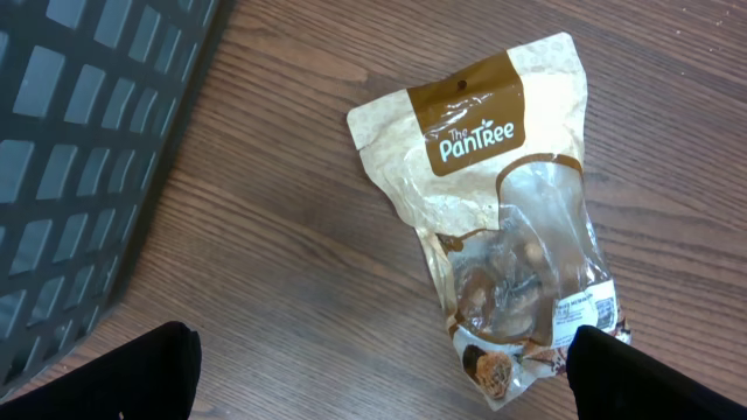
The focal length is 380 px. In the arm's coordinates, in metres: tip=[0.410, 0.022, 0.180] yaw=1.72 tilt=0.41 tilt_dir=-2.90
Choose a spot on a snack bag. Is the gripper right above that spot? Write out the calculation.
Snack bag: pixel (468, 140)
Going straight down, the gripper lands at: (384, 245)
Offset right in the picture ~ 0.055 m
Offset up in the picture ~ 0.074 m
Picture right, in the arm's axes = (cos(yaw), sin(yaw)) = (cos(1.72), sin(1.72)) = (-0.149, 0.989)
Picture up, in the arm's axes = (-sin(yaw), cos(yaw)) = (-0.989, -0.149)
Move = offset right * picture right + offset up * picture up = 0.055 * (-0.149, 0.989) + 0.074 * (-0.989, -0.149) = (-0.081, 0.043) m
New position = tip + move = (0.410, 0.022) + (-0.081, 0.043) = (0.329, 0.065) m
Distance to move = sqrt((-0.081)**2 + 0.043**2) = 0.092 m
Lined up (within 0.02 m)? 0.092 >= 0.02, so no
